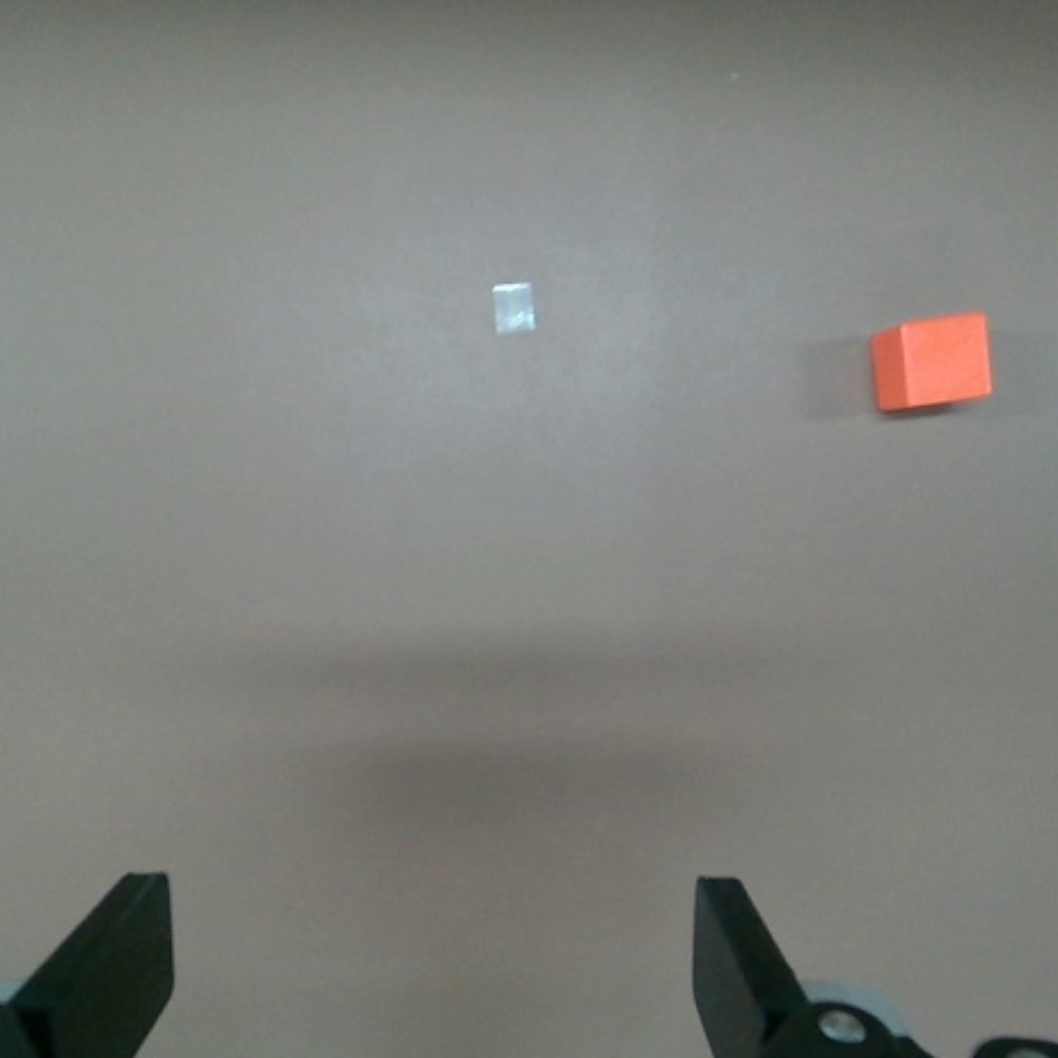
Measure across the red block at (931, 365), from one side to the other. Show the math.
Physical span ≈ 5.1 cm
Edge pixels: (926, 318), (937, 405)
Span in pixels = √((937 - 926)² + (405 - 318)²) = 88 px
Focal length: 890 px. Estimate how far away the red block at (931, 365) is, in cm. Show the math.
Depth = focal length × physical span / span in pixels = 890 × 5.1 / 88 = 51.6 cm
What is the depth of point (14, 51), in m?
0.56
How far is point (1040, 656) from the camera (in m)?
0.58
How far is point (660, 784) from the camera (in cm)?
59.9
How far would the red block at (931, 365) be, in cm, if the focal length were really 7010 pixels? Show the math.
Depth = focal length × physical span / span in pixels = 7010 × 5.1 / 88 = 406.3 cm
